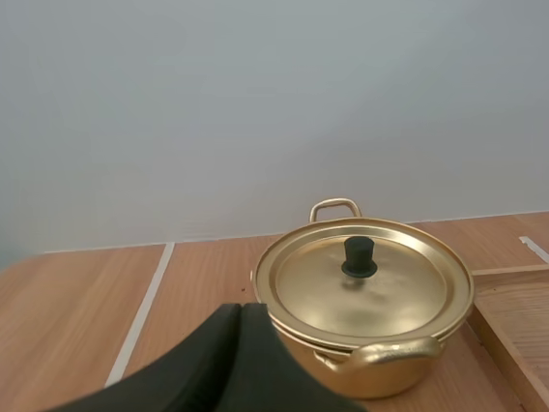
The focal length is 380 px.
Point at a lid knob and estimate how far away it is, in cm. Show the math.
Position in the image: (359, 265)
Opposite edges: (359, 236), (359, 277)
Span in pixels = 277 - 236 = 41 px
Actual span ~ 3.1 cm
Distance from the camera = focal length * actual span / span in pixels = 380 * 3.1 / 41 = 28.7 cm
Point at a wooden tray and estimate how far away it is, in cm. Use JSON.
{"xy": [529, 315], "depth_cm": 33.2}
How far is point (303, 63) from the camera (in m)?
0.415
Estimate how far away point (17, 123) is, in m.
0.436
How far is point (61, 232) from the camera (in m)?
0.508
